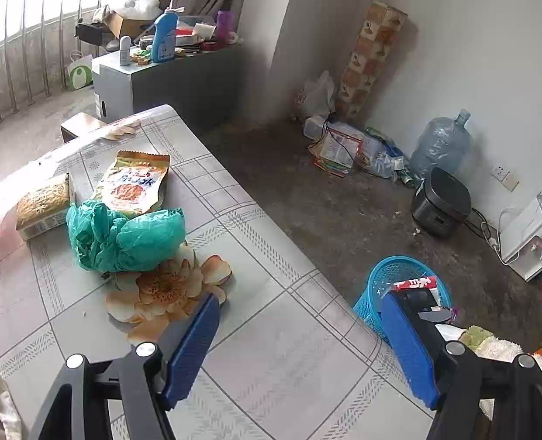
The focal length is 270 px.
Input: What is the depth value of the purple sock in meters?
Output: can't see any purple sock
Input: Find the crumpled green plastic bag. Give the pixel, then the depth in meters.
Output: [126, 235], 0.182 m
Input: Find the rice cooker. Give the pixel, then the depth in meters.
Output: [442, 202], 0.911 m
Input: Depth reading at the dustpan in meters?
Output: can't see any dustpan
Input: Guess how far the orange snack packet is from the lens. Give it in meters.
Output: 0.267 m
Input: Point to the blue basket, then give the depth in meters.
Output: [374, 276], 0.583 m
